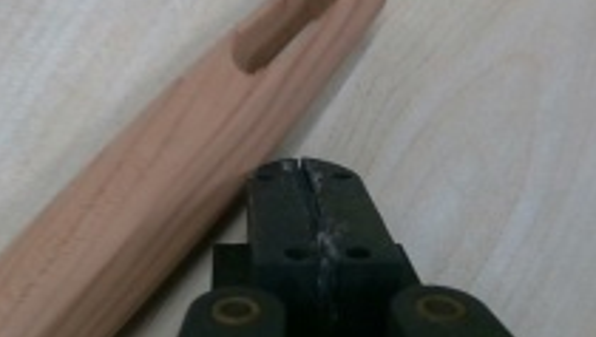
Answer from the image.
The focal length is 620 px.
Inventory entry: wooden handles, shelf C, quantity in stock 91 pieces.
Distance of point column 299, row 191 from the lens? 9.2 centimetres
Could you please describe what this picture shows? A black gripper with closed jaws is positioned above a pale wood-grain surface, next to a long reddish-brown wooden object with a slot near one end.
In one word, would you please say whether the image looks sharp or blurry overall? Blurry
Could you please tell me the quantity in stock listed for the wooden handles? The listed quantity in stock is 91 pieces.
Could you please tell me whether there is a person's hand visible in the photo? No, there is no person's hand visible in the photo.
Find the depth of the wooden handle @ column 117, row 239. 10.5 centimetres
